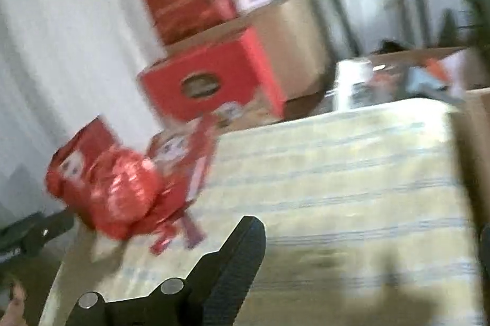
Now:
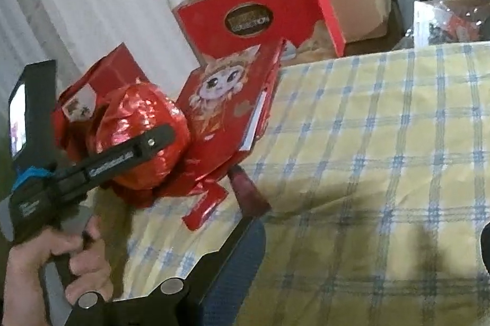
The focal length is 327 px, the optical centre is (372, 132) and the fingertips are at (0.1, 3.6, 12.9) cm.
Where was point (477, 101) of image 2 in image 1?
[351, 158]
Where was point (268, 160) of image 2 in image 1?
[207, 206]
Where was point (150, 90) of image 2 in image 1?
[130, 153]
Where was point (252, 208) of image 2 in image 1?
[195, 239]
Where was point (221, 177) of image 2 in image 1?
[175, 219]
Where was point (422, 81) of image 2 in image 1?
[315, 144]
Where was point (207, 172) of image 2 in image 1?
[165, 217]
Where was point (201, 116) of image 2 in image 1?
[161, 174]
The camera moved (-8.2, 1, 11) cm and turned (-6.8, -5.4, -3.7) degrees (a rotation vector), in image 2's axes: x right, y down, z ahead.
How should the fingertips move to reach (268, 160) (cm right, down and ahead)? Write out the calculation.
Match in image 1: (207, 206)
Lens distortion: too large to triangulate
Depth ~ 26.7 cm
Right of the camera ~ -8.8 cm
Down from the camera ~ 2.4 cm
Offset = (right, down, depth) - fingertips = (-8.8, 2.4, 26.7) - (0.1, 3.6, 12.9) = (-8.9, -1.2, 13.8) cm
Would the fingertips close on that exact spot? no
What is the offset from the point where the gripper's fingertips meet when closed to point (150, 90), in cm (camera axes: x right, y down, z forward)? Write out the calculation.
Match in image 1: (130, 153)
Lens distortion: too large to triangulate
Depth ~ 23.3 cm
Right of the camera ~ -19.1 cm
Down from the camera ~ -3.7 cm
Offset = (right, down, depth) - fingertips = (-19.1, -3.7, 23.3) - (0.1, 3.6, 12.9) = (-19.2, -7.3, 10.4) cm
Would the fingertips close on that exact spot? no
